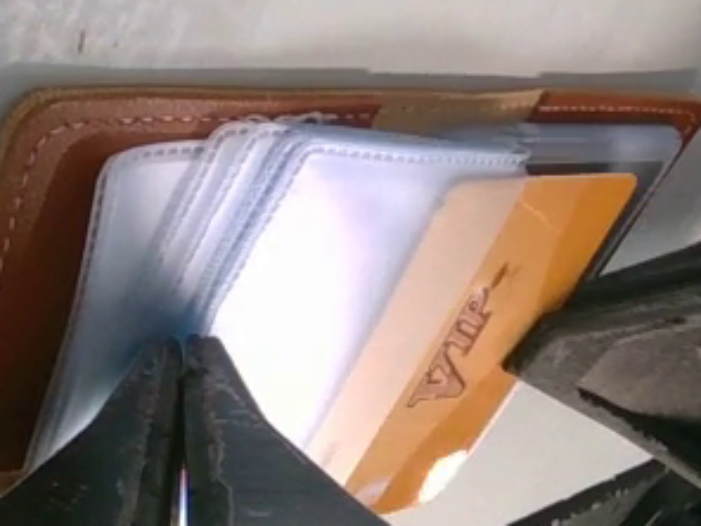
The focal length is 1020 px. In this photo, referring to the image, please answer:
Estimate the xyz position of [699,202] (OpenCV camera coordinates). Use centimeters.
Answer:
(8.7, -1.6, 27.4)

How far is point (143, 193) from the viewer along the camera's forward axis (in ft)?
0.39

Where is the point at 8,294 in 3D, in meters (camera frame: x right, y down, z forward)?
(-0.040, 0.004, 0.115)

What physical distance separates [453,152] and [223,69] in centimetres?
4.6

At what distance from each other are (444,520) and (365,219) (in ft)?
0.62

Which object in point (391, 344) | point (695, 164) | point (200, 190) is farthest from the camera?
point (695, 164)

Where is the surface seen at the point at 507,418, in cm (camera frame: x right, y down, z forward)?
(4.2, 4.2, 29.1)

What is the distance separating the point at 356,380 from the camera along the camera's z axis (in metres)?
0.18

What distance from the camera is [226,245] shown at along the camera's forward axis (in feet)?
0.45

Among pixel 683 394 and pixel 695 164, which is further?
pixel 695 164

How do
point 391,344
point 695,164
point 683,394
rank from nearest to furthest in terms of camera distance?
point 391,344, point 683,394, point 695,164

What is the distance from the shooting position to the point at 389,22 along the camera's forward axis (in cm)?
13.8

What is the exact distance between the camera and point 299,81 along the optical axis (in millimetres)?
134

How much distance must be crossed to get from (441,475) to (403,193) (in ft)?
0.32

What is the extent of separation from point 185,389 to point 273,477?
0.03 m

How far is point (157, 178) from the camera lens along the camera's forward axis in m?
0.12

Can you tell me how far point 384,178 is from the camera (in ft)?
0.49

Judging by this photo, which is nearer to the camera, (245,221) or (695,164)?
(245,221)

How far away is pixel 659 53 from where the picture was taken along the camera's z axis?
0.659 feet

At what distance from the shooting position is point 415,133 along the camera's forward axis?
0.509ft

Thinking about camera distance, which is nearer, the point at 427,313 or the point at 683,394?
the point at 427,313

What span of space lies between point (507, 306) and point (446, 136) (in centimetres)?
5.2

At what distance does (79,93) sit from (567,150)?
3.98 inches
